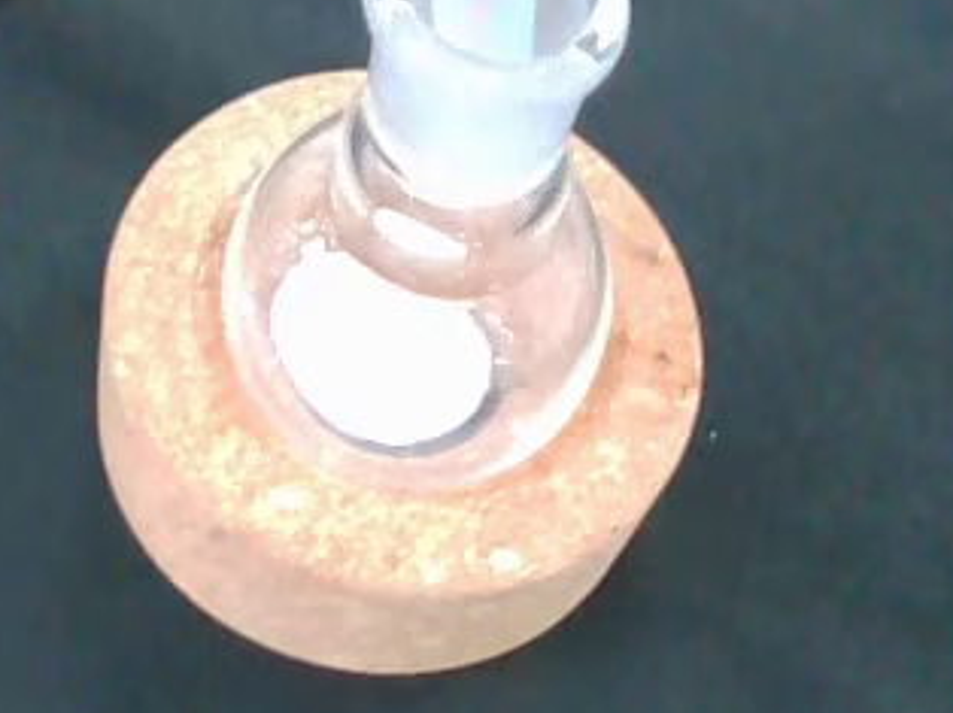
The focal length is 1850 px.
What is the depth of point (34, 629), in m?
0.24
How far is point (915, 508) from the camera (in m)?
0.28
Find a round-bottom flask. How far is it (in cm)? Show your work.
Pixel: (417, 307)
Edges: (253, 187), (590, 205)
Span in pixels = sqrt((590 - 253)^2 + (205 - 187)^2) = 337 px
Real span: about 4.3 cm
Depth = focal length * real span / span in pixels = 1850 * 4.3 / 337 = 23.6 cm
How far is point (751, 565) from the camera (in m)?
0.27
